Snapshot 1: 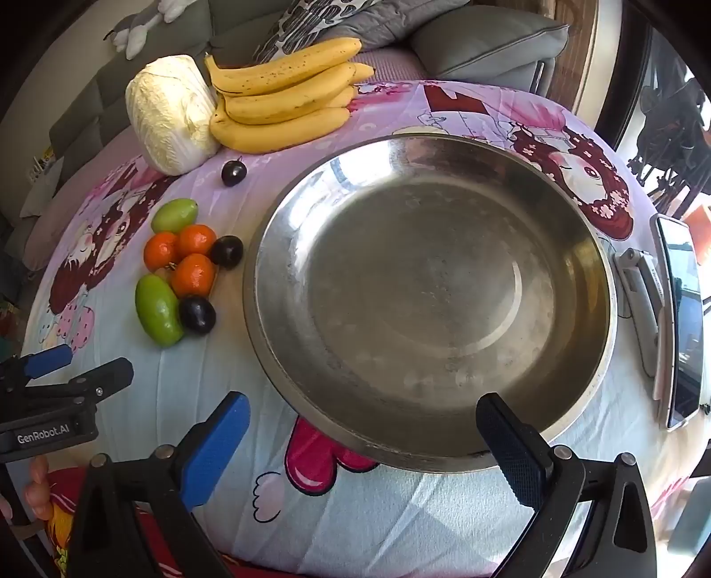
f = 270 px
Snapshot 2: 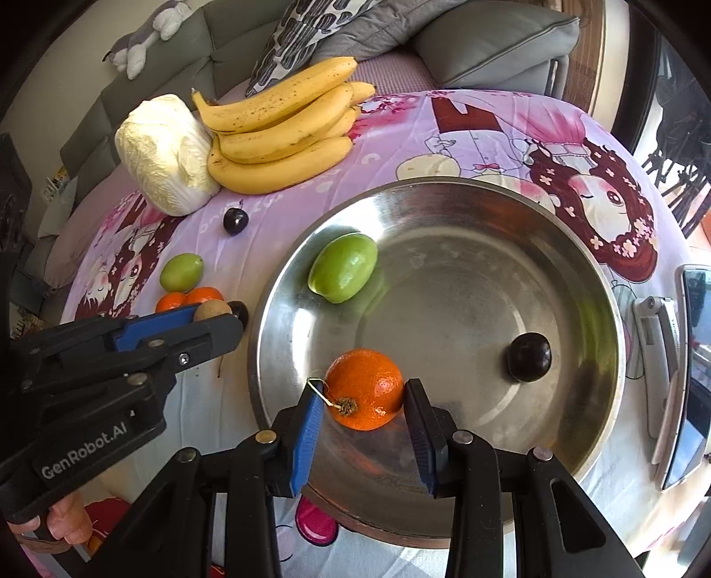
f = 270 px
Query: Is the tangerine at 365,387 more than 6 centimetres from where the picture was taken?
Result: Yes.
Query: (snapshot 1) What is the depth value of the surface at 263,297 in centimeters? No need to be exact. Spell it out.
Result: Fifteen centimetres.
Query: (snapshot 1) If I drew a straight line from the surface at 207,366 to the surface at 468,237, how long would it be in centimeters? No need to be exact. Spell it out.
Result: Twenty centimetres.
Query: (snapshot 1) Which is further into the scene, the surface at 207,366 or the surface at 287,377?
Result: The surface at 207,366.
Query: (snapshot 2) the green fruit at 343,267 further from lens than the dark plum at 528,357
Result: Yes.
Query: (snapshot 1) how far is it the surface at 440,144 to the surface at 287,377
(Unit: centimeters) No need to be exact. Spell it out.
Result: Twenty-one centimetres.
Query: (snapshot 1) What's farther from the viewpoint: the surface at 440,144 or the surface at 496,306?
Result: The surface at 440,144.
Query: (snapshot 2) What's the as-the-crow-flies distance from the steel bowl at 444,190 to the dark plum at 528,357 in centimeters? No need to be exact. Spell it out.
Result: Thirteen centimetres.
